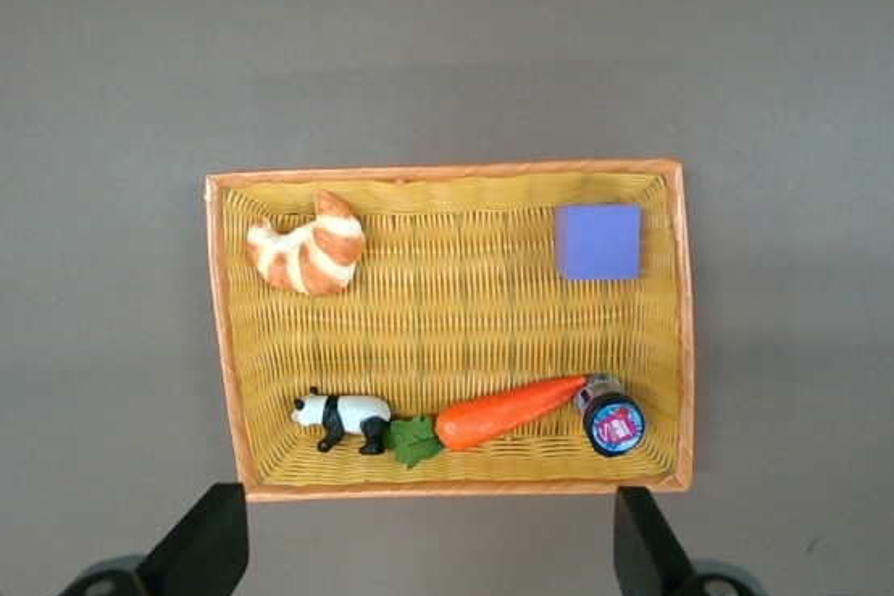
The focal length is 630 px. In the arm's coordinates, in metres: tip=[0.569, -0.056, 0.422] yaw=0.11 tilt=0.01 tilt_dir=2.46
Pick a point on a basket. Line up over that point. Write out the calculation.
Basket: at (455, 310)
Where the gripper would land: (464, 318)
Error right in the image ~ -0.007 m
Error up in the image ~ 0.007 m
Image right, in the arm's axes = (cos(yaw), sin(yaw)) = (cos(0.11), sin(0.11)) = (0.994, 0.110)
Image up, in the arm's axes = (-sin(yaw), cos(yaw)) = (-0.110, 0.994)
Move = error right * image right + error up * image up = -0.007 * (0.994, 0.110) + 0.007 * (-0.110, 0.994) = (-0.008, 0.006) m
Target = tip + move = (0.569, -0.056) + (-0.008, 0.006) = (0.561, -0.050) m
Length of the move = sqrt((-0.008)**2 + 0.006**2) = 0.010 m
Lined up to begin with (within 0.02 m)? 0.010 < 0.02, so yes
